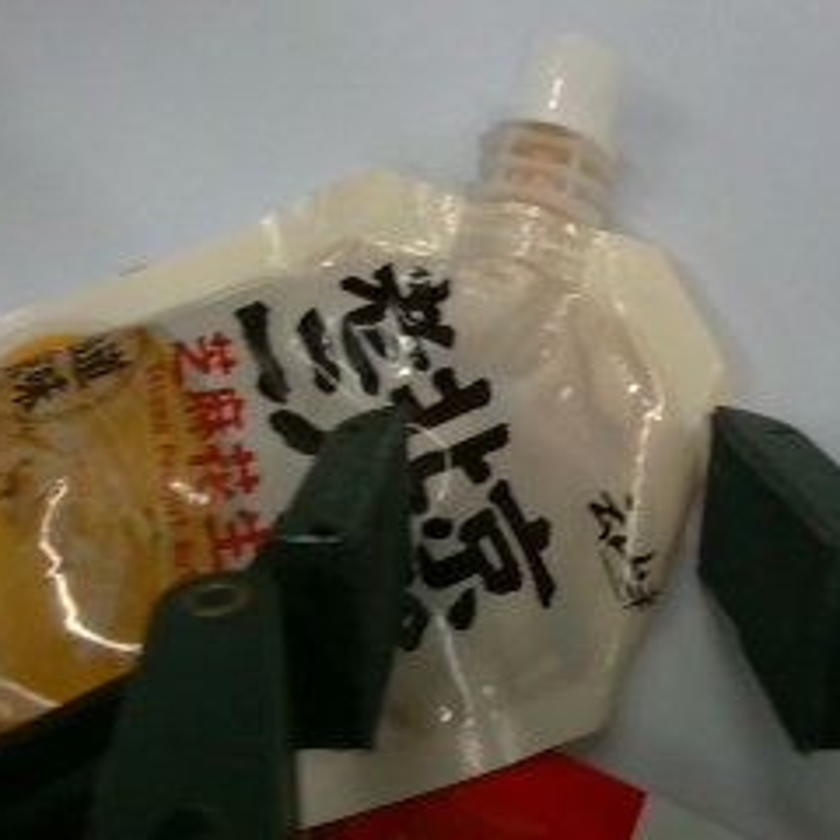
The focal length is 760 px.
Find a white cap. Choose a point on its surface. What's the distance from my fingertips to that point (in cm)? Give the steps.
Where the fingertips would meet: pixel (555, 463), depth ≈ 11.2 cm
White cap: pixel (565, 96), depth ≈ 12.0 cm
Ahead = object depth - fingertip depth = 12.0 - 11.2 = 0.8 cm
Right of the fingertips ≈ 0.2 cm
Down from the fingertips ≈ -5.8 cm
Distance = √(ahead² + right² + down²) = √(0.8² + 0.2² + (-5.8)²) = 5.9 cm
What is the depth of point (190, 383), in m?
0.111
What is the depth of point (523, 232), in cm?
11.7
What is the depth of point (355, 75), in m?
0.148
